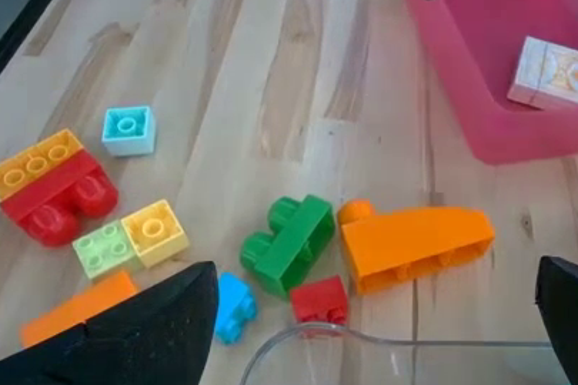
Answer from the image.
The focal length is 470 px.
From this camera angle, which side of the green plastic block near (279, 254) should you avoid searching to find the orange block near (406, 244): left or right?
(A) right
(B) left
(B)
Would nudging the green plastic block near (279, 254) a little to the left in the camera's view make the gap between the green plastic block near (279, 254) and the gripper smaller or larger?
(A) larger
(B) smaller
(A)
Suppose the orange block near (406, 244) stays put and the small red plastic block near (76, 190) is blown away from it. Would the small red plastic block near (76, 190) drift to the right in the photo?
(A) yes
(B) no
(B)
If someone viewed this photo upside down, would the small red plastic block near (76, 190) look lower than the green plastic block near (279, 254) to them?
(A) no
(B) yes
(B)
